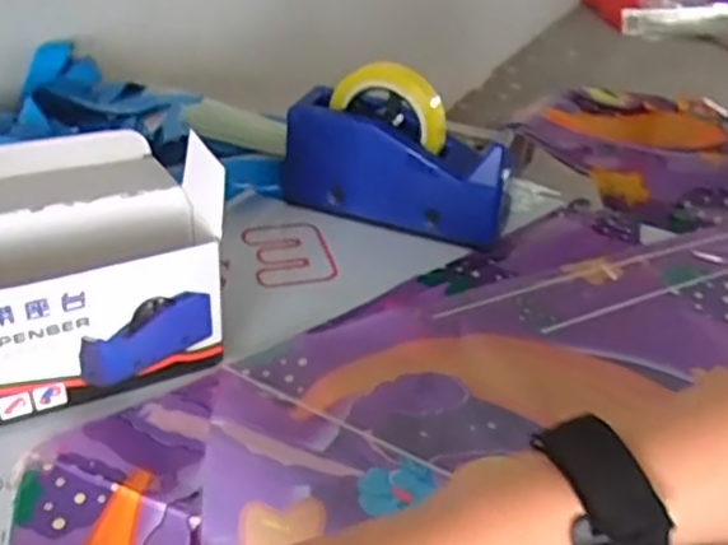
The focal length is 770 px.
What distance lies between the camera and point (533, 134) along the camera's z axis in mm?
1007

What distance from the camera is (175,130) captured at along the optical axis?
0.808 m

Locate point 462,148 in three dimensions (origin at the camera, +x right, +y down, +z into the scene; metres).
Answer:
(0.091, -0.114, 0.703)

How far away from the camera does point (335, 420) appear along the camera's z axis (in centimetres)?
49.6

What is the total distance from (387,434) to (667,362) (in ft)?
0.757

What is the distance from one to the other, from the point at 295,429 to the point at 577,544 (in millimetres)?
239

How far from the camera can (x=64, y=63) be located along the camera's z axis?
89.5 cm

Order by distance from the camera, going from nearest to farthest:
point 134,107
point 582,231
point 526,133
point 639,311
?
point 639,311 < point 582,231 < point 134,107 < point 526,133

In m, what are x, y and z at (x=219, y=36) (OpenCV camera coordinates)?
(-0.389, -0.636, 2.065)

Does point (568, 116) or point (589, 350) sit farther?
point (568, 116)

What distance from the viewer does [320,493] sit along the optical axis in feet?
1.374

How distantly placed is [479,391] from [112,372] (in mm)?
246

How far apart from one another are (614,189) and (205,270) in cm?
58.7

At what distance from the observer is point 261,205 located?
729mm

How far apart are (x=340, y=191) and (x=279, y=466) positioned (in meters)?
0.327

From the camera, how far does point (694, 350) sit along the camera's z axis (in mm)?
586

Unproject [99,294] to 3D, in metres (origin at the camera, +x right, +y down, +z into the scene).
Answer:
(-0.158, 0.013, 0.459)

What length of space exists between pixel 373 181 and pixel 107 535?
0.379 meters

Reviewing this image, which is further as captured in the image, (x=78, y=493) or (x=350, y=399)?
(x=350, y=399)

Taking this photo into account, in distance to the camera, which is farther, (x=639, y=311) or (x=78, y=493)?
(x=639, y=311)

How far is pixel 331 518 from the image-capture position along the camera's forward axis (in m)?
0.408

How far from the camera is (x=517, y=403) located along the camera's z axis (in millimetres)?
527

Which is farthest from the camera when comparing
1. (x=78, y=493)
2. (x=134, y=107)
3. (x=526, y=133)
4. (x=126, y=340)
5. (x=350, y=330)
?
(x=526, y=133)
